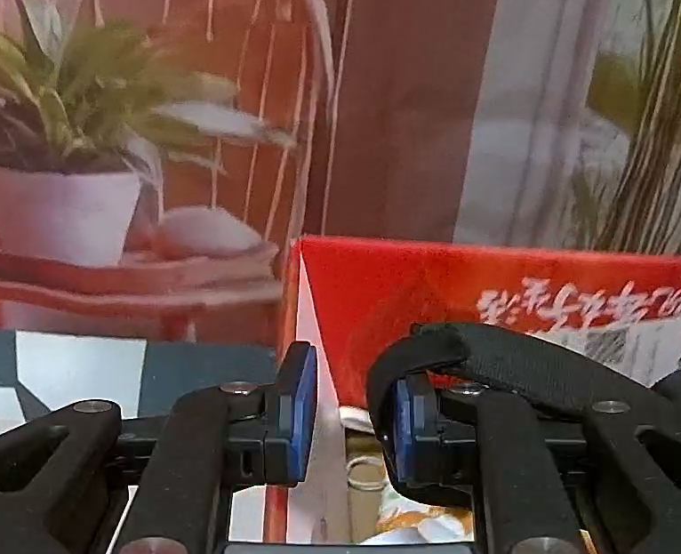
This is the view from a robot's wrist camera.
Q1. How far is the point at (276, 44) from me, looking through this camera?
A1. 17.1in

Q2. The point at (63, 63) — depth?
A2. 16.7in

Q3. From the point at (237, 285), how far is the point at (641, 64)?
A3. 14.7in

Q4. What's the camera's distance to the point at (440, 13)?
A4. 17.0in

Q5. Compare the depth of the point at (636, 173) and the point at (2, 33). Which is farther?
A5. The point at (636, 173)

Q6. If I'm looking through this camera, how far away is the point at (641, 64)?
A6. 18.2in

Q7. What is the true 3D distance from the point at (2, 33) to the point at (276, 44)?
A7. 7.9in

